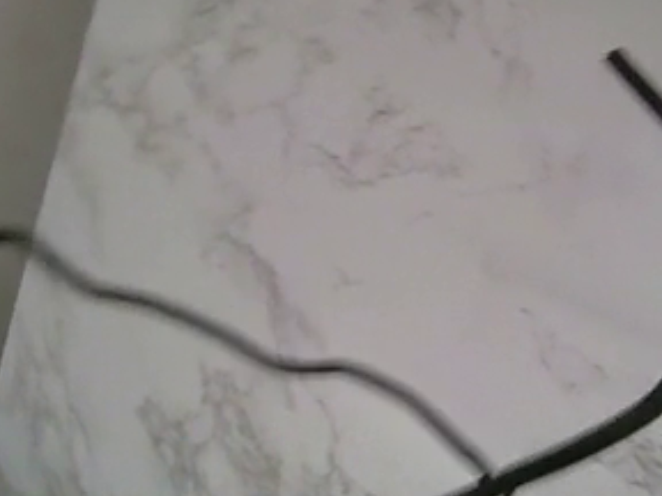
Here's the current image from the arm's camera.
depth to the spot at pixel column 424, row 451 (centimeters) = 29.5
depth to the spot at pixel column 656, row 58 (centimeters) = 24.2
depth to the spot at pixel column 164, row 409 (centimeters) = 41.8
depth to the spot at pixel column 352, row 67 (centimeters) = 34.3
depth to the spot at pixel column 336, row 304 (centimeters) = 33.5
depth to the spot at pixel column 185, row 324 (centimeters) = 41.2
